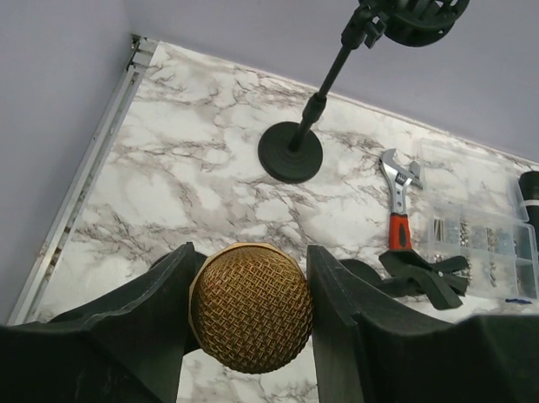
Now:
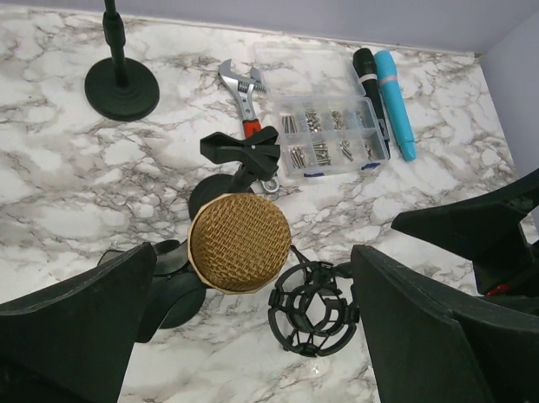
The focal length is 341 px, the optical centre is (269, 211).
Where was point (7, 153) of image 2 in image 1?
[180, 184]
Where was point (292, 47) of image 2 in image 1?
[458, 150]
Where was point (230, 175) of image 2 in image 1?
[366, 265]
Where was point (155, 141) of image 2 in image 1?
[305, 209]
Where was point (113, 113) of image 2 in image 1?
[276, 172]
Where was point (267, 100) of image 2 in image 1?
[420, 198]
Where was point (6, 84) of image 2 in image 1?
[199, 124]
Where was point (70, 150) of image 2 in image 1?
[230, 195]
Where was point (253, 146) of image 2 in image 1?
[440, 273]
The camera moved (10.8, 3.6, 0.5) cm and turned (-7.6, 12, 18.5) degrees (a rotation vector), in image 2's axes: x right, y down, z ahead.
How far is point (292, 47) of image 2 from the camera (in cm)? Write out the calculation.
Same point in image 1: (458, 150)
Lens distortion: small
Without the rotation = (458, 150) rotated by (7.6, -12, -18.5) degrees = (346, 65)
Shift in x = 346 - 292 = 54 px
Pixels from centre = 346 - 269 = 77 px
Depth = (focal length * move right - pixels from centre * move ahead) / shift = (341 * 10.8 - 77 * 0.5) / 54 = (3682.8 - 38.5) / 54 = 3644.3 / 54 = 67.5 cm
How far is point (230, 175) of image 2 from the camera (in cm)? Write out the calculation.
Same point in image 1: (366, 265)
Lens distortion: small
Without the rotation = (366, 265) rotated by (7.6, -12, -18.5) degrees = (297, 198)
Shift in x = 297 - 230 = 67 px
Pixels from centre = 297 - 269 = 28 px
Depth = (focal length * move right - pixels from centre * move ahead) / shift = (341 * 10.8 - 28 * 0.5) / 67 = (3682.8 - 14) / 67 = 3668.8 / 67 = 54.8 cm
